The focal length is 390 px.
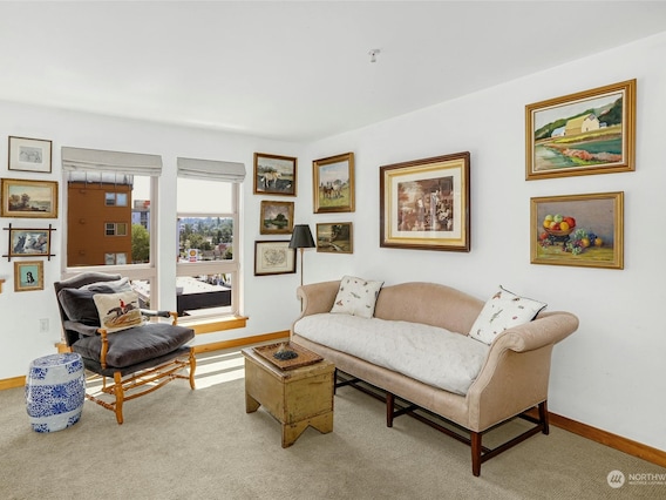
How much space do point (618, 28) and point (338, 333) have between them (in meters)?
2.83

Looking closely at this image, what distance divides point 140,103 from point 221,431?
2.96 m

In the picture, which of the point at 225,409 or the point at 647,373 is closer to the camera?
the point at 647,373

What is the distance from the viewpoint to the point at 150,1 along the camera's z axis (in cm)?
201

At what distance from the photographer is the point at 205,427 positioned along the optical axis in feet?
9.19

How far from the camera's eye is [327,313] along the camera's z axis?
4.05 metres

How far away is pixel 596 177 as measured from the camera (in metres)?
2.74

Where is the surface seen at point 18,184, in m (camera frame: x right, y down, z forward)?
(-2.93, -0.61, 3.53)

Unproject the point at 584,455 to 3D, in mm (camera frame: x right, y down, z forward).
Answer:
(1584, 1299, 2526)

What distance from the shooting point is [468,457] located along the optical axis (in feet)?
8.24

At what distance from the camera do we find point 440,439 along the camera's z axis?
2.72 m

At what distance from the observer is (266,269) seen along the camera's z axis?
5119mm

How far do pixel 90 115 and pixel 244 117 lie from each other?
1.55 m

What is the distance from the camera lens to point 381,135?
4.35 m

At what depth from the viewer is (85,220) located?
13.1 ft

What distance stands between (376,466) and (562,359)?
1584 millimetres

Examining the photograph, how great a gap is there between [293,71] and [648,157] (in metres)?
2.43

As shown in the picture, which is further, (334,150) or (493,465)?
(334,150)

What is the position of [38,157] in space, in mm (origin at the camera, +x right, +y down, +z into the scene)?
(-2823, -881, 3629)

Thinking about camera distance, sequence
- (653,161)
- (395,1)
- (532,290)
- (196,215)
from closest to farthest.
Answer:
(395,1) → (653,161) → (532,290) → (196,215)

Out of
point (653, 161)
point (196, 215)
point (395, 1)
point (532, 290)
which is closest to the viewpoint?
point (395, 1)

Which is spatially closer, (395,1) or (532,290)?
(395,1)

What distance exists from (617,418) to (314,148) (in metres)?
4.20
